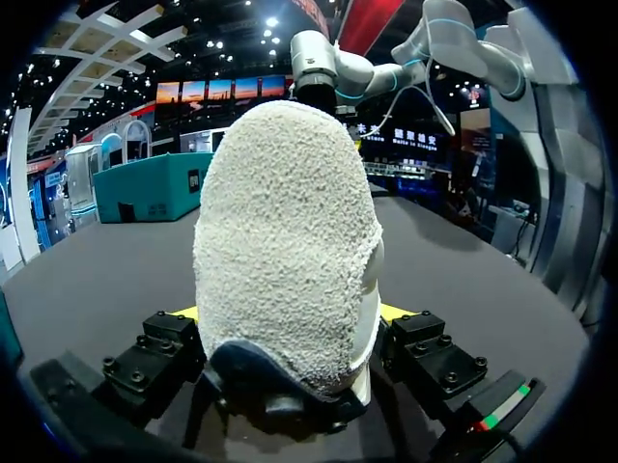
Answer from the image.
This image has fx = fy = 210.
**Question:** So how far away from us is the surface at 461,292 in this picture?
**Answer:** Approx. 0.16 metres.

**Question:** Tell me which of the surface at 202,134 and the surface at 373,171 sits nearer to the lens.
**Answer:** The surface at 373,171.

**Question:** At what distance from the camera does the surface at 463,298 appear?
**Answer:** Approx. 0.15 metres.

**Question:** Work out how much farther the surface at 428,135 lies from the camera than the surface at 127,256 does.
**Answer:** Approx. 2.01 metres.

